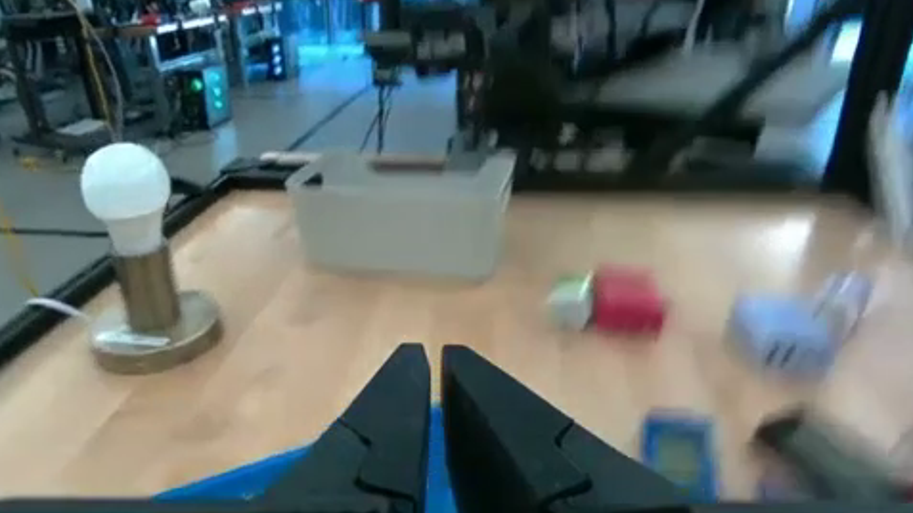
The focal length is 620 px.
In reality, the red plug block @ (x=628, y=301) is 50 mm wide.
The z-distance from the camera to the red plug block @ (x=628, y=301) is 450 mm.
